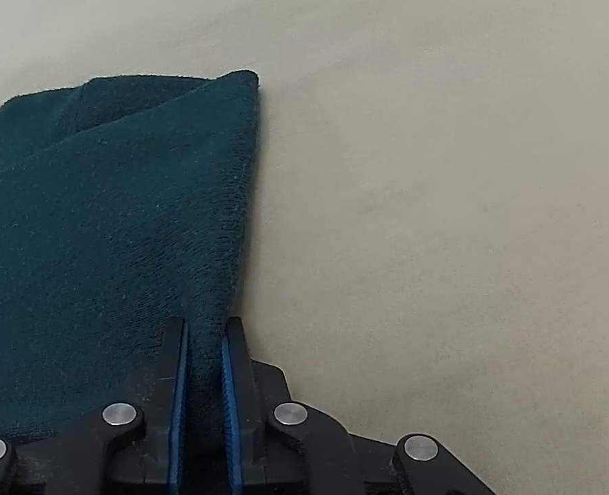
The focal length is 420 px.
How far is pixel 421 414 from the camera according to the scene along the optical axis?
11.2 cm

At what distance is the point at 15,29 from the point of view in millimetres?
331

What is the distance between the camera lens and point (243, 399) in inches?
3.39

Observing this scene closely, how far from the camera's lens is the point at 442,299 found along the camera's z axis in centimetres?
12.9

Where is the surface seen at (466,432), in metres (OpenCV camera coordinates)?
(0.049, 0.052, 0.107)

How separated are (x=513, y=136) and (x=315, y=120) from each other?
0.085 meters

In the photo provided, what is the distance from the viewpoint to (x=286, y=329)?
13.1 cm

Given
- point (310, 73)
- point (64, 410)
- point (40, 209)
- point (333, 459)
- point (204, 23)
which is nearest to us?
point (333, 459)

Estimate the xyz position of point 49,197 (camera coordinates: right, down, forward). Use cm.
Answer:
(-11.0, -2.2, 16.0)

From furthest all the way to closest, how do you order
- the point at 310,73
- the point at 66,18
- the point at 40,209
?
the point at 66,18
the point at 310,73
the point at 40,209

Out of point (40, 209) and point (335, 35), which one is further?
point (335, 35)

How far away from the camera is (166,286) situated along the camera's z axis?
0.425 feet

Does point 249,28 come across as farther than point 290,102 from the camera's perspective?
Yes

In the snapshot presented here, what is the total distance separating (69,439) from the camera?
2.48 inches

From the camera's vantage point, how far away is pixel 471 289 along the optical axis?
0.421 feet

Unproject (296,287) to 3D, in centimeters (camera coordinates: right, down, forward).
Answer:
(-0.2, 1.3, 13.8)

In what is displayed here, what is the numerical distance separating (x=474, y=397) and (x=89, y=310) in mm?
126

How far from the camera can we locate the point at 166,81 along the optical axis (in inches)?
7.55

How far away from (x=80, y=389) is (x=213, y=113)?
0.401ft

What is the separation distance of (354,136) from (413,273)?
63 millimetres

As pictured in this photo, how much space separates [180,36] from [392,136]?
15.6 cm

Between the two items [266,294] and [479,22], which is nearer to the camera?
[266,294]
